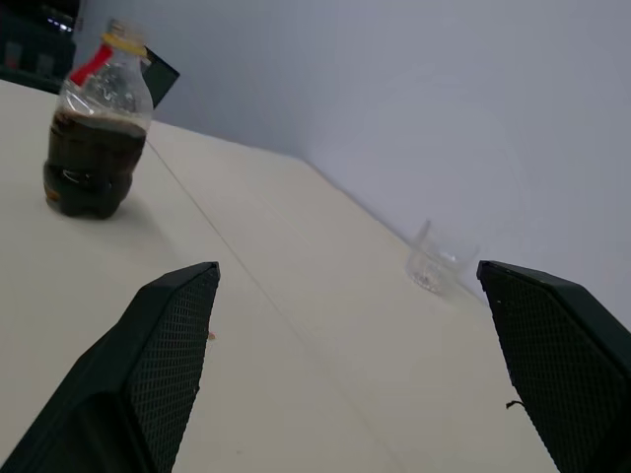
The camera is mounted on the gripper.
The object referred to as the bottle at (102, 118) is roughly 0.15 m long.
